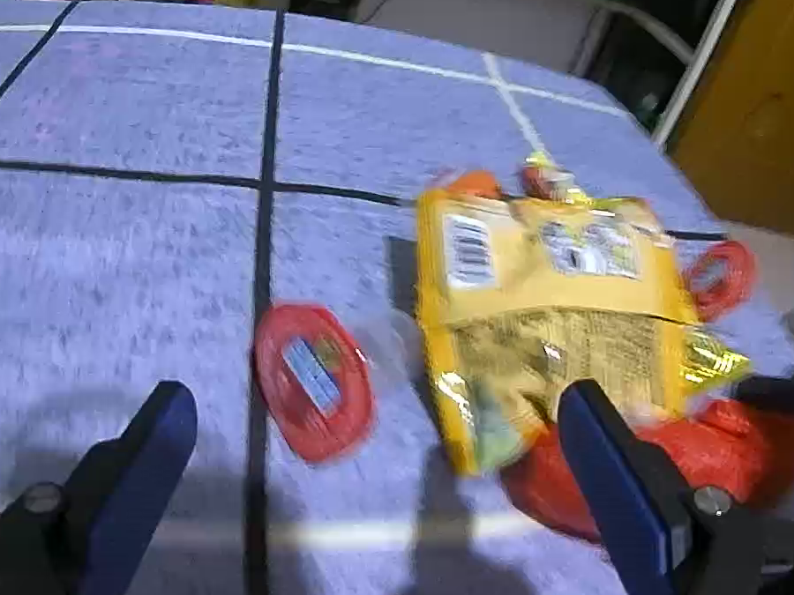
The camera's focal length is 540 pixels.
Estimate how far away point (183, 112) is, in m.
0.269
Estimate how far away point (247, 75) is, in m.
0.312
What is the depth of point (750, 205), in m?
1.204
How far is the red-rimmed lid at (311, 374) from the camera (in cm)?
15.3
